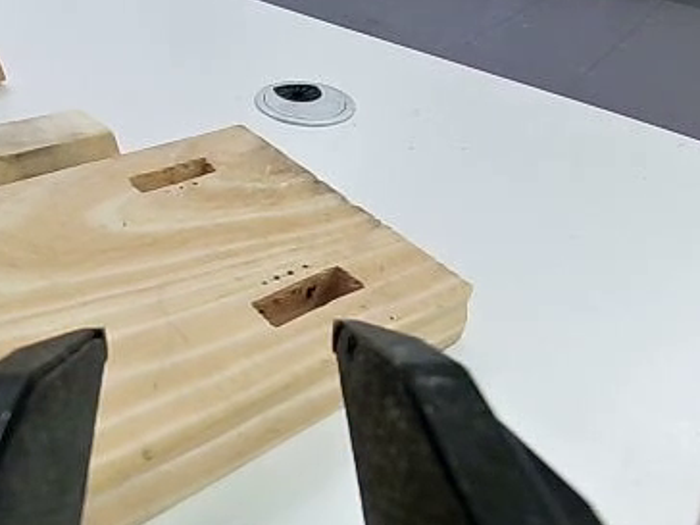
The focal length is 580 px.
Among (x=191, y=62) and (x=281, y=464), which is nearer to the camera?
(x=281, y=464)

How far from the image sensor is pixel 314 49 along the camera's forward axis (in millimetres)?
391

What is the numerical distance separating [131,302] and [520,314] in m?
0.13

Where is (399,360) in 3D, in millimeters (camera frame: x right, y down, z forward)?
(6, 13, 77)

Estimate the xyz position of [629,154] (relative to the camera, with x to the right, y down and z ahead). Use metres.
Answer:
(0.138, -0.054, 0.330)

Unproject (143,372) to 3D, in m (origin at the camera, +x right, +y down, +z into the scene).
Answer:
(-0.052, 0.028, 0.141)

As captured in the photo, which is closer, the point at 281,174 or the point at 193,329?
the point at 193,329

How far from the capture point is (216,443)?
0.14 meters

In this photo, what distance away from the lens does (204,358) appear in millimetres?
149

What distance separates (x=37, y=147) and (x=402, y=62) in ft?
0.79

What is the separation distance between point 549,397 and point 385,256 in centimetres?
6.5

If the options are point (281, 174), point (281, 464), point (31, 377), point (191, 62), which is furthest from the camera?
point (191, 62)

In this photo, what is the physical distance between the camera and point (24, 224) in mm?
176

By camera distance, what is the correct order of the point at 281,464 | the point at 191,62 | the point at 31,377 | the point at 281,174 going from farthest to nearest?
the point at 191,62, the point at 281,174, the point at 281,464, the point at 31,377

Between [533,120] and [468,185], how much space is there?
0.280ft

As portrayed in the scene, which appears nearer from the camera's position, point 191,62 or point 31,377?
point 31,377

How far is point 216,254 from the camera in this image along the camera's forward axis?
0.18 meters

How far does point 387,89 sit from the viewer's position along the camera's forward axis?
0.35 metres

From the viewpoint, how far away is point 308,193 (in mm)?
216

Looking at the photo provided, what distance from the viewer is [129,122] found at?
28.9 cm

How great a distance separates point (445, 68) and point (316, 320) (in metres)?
0.27

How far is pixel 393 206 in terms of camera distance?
25.9cm

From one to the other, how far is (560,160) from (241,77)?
179 mm
